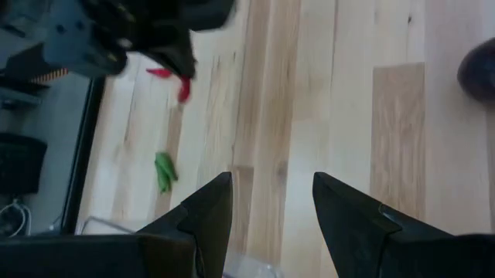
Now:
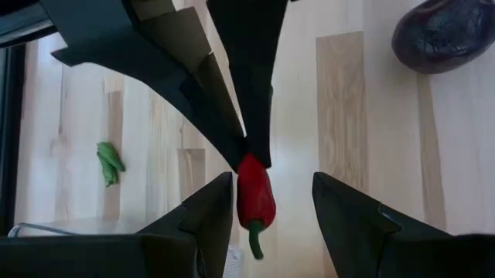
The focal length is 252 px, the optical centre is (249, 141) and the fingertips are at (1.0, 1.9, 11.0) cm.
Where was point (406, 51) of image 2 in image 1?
[473, 83]
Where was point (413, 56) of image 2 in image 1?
[480, 88]
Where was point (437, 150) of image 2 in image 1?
out of view
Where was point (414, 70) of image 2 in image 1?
[482, 103]
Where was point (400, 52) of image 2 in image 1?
[466, 84]
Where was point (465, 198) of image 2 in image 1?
out of view
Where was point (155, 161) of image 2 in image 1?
[206, 174]
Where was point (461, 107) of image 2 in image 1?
out of view
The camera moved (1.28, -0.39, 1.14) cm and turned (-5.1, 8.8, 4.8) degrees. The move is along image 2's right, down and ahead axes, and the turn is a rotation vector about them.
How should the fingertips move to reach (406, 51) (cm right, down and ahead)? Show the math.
Same point in image 1: (473, 83)
Lens distortion: small
Corrected for the turn = (473, 83) rotated by (5.1, -8.8, -4.8) degrees = (410, 51)
Parallax in x = 410 - 406 = 4 px, too small to triangulate
Estimated depth ≈ 20.0 cm
Right of the camera ≈ 12.6 cm
Down from the camera ≈ -7.3 cm
Offset = (right, down, depth) - fingertips = (12.6, -7.3, 20.0) - (1.0, 1.9, 11.0) = (11.6, -9.2, 9.0) cm
If I closed now, would that point be between the fingertips? no
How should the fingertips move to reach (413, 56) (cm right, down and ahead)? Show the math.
Same point in image 1: (480, 88)
Lens distortion: small
Corrected for the turn = (480, 88) rotated by (5.1, -8.8, -4.8) degrees = (416, 56)
Parallax in x = 416 - 413 = 3 px, too small to triangulate
Estimated depth ≈ 19.7 cm
Right of the camera ≈ 13.0 cm
Down from the camera ≈ -6.7 cm
Offset = (right, down, depth) - fingertips = (13.0, -6.7, 19.7) - (1.0, 1.9, 11.0) = (12.0, -8.6, 8.7) cm
If I closed now, would that point be between the fingertips? no
